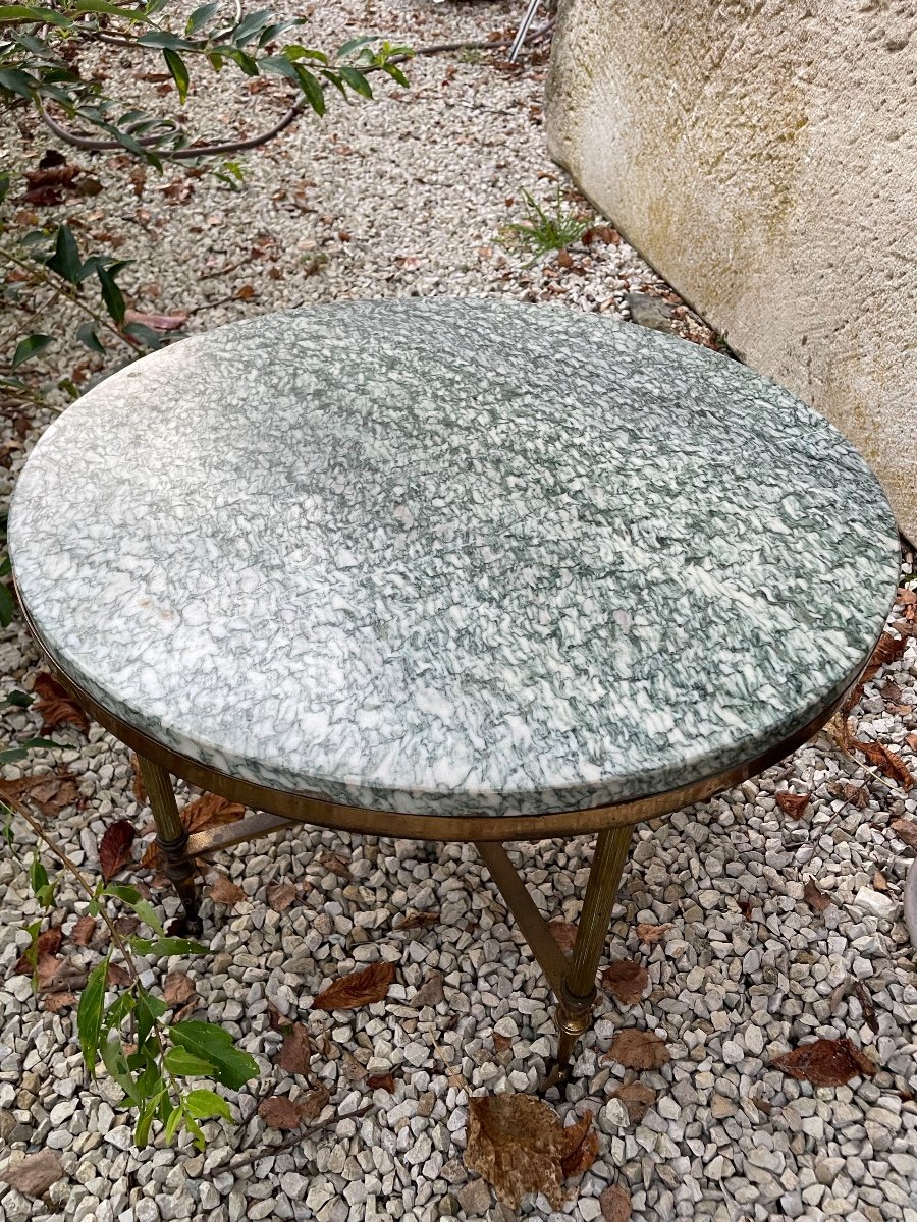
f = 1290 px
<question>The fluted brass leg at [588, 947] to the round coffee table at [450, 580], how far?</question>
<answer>14.2 inches.</answer>
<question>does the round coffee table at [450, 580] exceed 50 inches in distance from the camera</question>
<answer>No.</answer>
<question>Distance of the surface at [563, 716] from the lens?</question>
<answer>37.6 inches.</answer>
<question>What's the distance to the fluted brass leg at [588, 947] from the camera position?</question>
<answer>45.2 inches.</answer>
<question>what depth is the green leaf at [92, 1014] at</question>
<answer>35.8 inches.</answer>
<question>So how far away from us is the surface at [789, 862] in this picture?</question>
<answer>59.3 inches.</answer>
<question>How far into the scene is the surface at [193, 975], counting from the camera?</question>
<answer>54.2 inches.</answer>
